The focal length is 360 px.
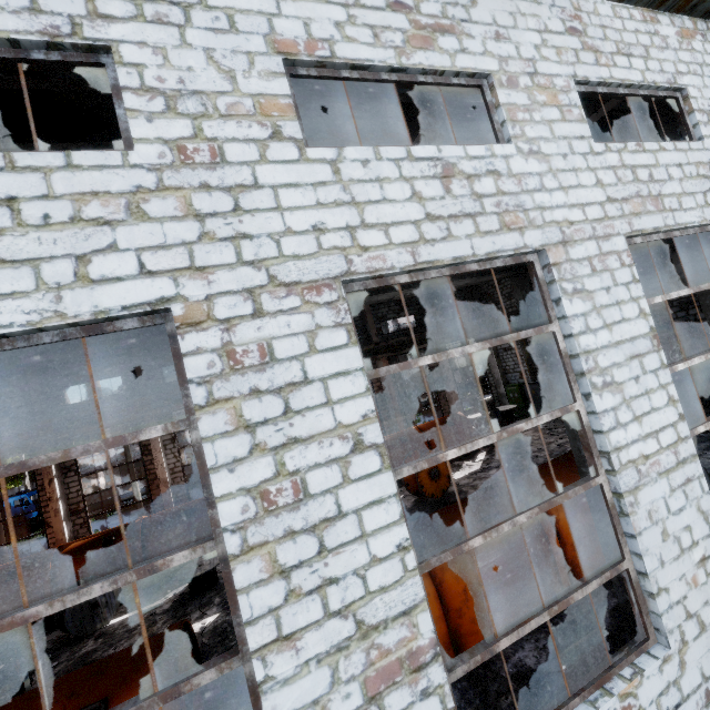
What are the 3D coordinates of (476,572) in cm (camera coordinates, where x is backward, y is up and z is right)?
(-676, -415, 231)

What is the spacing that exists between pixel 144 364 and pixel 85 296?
18557mm

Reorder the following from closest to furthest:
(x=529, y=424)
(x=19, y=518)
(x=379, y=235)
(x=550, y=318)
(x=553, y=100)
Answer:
(x=379, y=235)
(x=529, y=424)
(x=550, y=318)
(x=553, y=100)
(x=19, y=518)

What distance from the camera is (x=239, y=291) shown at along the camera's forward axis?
3.31m

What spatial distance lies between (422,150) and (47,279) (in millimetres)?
4013

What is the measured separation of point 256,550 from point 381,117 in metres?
8.29

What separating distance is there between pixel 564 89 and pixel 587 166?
4.10 ft

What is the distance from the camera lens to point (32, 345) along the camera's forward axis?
2879mm

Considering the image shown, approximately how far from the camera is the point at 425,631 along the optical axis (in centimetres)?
337

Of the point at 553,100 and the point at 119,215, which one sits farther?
the point at 553,100

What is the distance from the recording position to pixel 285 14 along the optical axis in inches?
155

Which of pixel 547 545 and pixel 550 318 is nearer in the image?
pixel 550 318

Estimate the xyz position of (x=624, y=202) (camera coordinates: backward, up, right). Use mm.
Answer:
(-5328, 2289, 4038)

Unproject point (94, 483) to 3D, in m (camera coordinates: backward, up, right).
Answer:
(-39.50, -14.26, -28.95)

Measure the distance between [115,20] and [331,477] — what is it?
474cm

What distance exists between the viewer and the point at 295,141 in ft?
12.3

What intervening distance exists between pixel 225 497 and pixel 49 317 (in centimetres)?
201

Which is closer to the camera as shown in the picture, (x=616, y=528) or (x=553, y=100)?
(x=616, y=528)

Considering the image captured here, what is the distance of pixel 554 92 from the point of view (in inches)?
205

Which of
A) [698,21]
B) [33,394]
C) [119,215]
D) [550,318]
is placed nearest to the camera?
[119,215]

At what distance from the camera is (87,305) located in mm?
2902

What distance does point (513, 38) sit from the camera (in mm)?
5102

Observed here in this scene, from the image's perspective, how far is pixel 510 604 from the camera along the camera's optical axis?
6863mm
